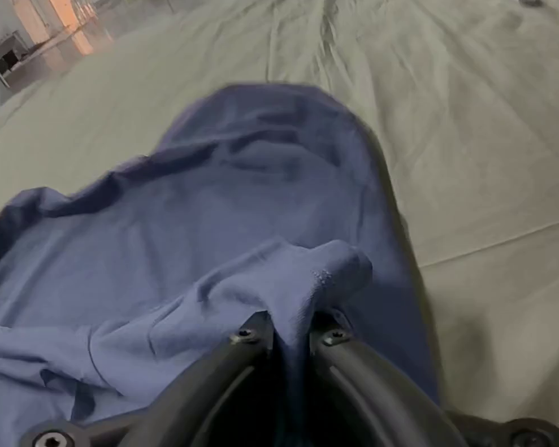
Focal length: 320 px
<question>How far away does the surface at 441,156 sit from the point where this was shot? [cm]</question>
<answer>22.2</answer>
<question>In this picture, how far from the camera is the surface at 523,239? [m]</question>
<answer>0.167</answer>
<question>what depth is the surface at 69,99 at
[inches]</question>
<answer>22.0</answer>
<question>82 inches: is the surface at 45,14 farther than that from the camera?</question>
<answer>yes</answer>
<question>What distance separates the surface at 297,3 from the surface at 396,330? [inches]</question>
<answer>22.7</answer>
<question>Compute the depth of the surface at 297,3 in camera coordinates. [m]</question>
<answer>0.497</answer>
